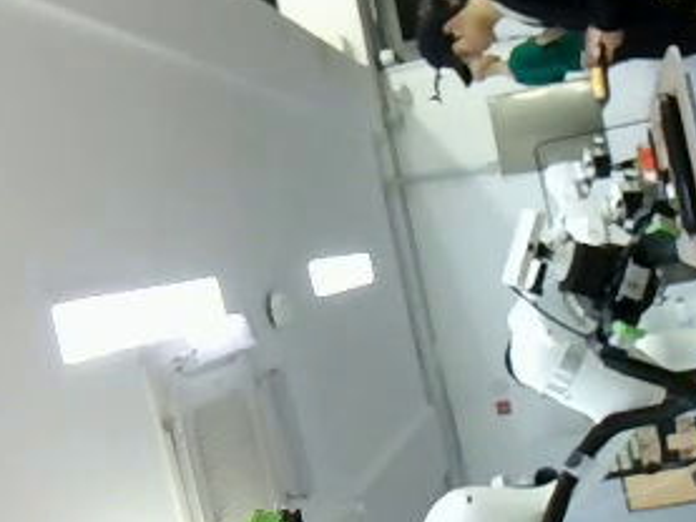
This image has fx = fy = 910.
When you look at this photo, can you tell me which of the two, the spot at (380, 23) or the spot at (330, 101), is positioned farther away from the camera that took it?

the spot at (380, 23)

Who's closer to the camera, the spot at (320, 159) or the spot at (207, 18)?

the spot at (207, 18)

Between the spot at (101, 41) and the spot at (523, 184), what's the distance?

around 3.72 m

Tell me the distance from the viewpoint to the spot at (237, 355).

around 3.46 m

